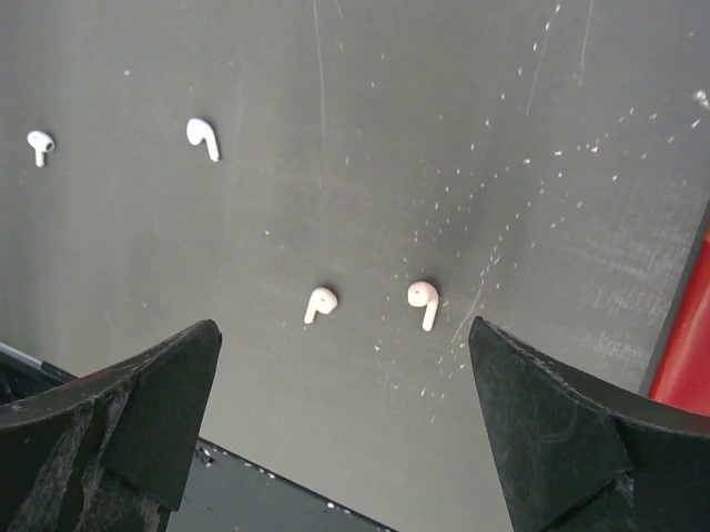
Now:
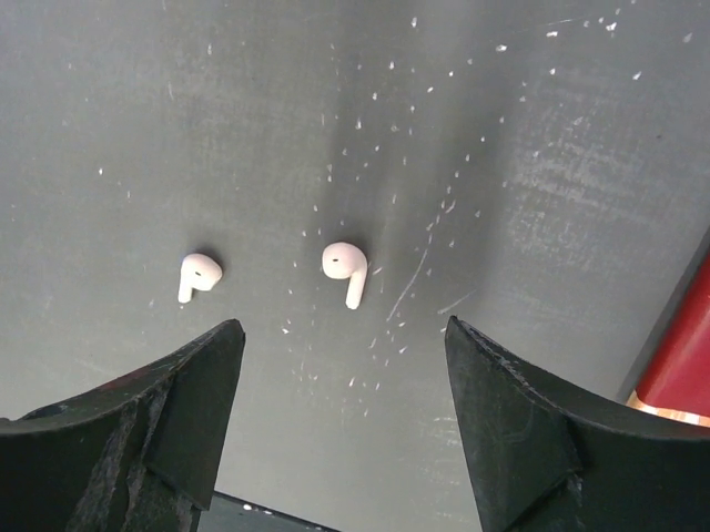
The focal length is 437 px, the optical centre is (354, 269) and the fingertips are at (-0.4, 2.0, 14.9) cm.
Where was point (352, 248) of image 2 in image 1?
[429, 285]
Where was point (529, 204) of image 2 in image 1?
[551, 258]
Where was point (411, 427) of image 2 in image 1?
[468, 434]
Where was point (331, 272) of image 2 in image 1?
[413, 301]
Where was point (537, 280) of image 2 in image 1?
[560, 314]
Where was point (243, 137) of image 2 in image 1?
[361, 213]
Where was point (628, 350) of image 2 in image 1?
[636, 371]
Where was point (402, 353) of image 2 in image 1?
[462, 368]
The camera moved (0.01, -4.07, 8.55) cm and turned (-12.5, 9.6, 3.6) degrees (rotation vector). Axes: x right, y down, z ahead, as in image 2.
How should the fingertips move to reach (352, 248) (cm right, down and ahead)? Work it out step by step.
In image 1: (429, 285)
Lens distortion: small
With the camera's turn undone = (429, 285) rotated by (12.5, -9.6, -3.6) degrees = (353, 187)
Disparity in y = 187 - 248 = -61 px
Pixels from centre = 187 - 269 = -82 px
Depth = (focal length × move down - pixels from centre × move ahead) / disparity = (437 × (-4.07) - (-82) × 8.55) / (-61) = (-1778.59 - (-701.1)) / (-61) = -1077.49 / (-61) = 17.7 cm
Right of the camera = (x - centre x) × depth / focal length = (352 - 354) × 17.7 / 437 = -0.1 cm
Down from the camera = (y - centre y) × depth / focal length = (248 - 269) × 17.7 / 437 = -0.9 cm
Offset = (right, down, depth) - fingertips = (-0.1, -0.9, 17.7) - (-0.4, 2.0, 14.9) = (0.3, -2.9, 2.8) cm
Between the fingers? no
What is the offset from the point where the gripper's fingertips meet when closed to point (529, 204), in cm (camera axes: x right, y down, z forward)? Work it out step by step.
In image 1: (551, 258)
Lens distortion: small
With the camera's turn undone = (551, 258) rotated by (12.5, -9.6, -3.6) degrees = (469, 154)
Disparity in x = 469 - 529 = -60 px
Pixels from centre = 469 - 354 = 115 px
Depth = (focal length × move right - pixels from centre × move ahead) / disparity = (437 × 0.01 - 115 × 8.55) / (-60) = (4.37 - 983.25) / (-60) = -978.88 / (-60) = 16.3 cm
Right of the camera = (x - centre x) × depth / focal length = (529 - 354) × 16.3 / 437 = 6.5 cm
Down from the camera = (y - centre y) × depth / focal length = (204 - 269) × 16.3 / 437 = -2.4 cm
Offset = (right, down, depth) - fingertips = (6.5, -2.4, 16.3) - (-0.4, 2.0, 14.9) = (6.9, -4.4, 1.4) cm
Between the fingers? no
